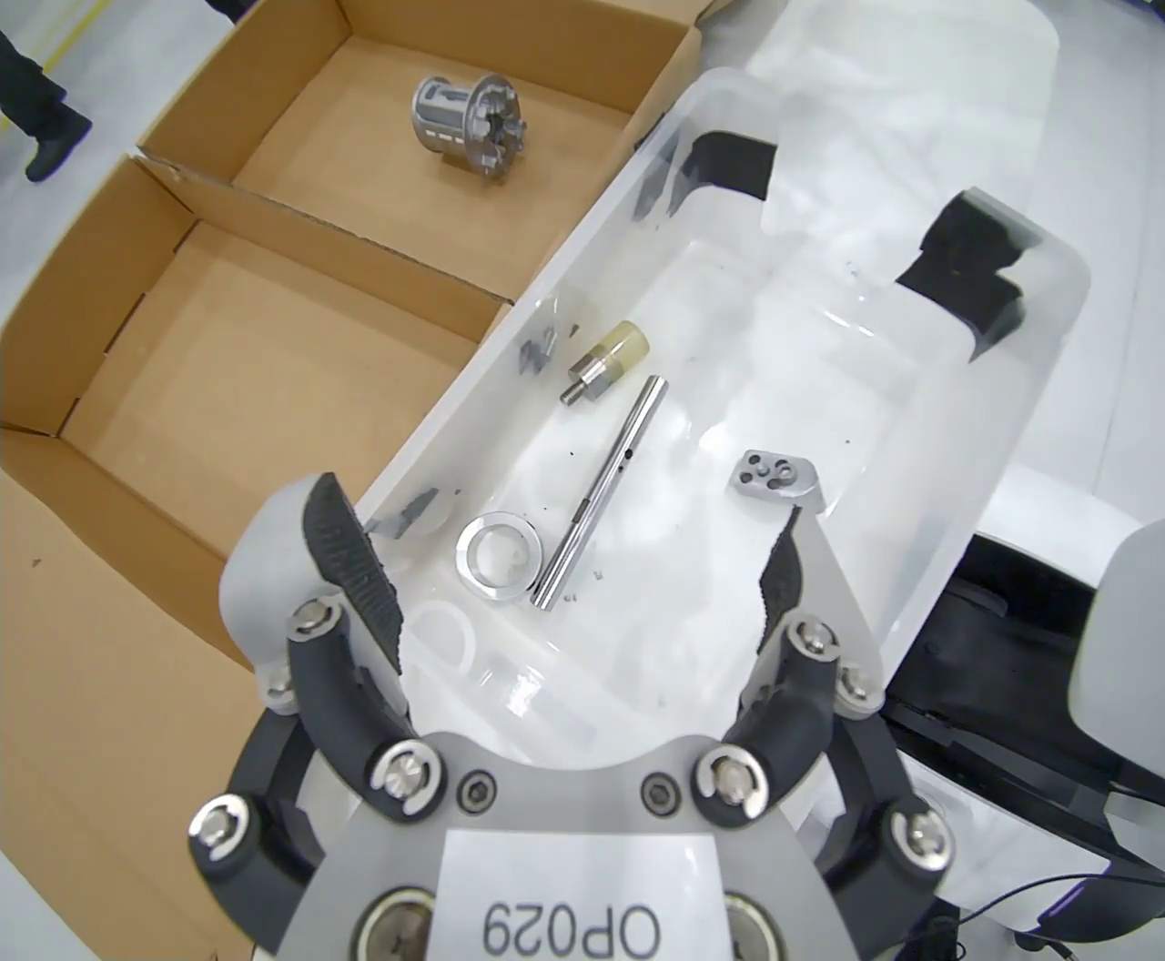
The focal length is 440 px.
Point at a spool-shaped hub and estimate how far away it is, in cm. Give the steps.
Position in the image: (468, 136)
Edge pixels: (416, 90), (523, 140)
Size in the image = √((523 − 416)² + (140 − 90)²) = 118 px
True size ≈ 7.7 cm
Distance from the camera = focal length × true size ÷ size in the image = 440 × 7.7 ÷ 118 = 28.7 cm
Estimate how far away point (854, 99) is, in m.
0.294
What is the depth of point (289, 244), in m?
0.282
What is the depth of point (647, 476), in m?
0.254
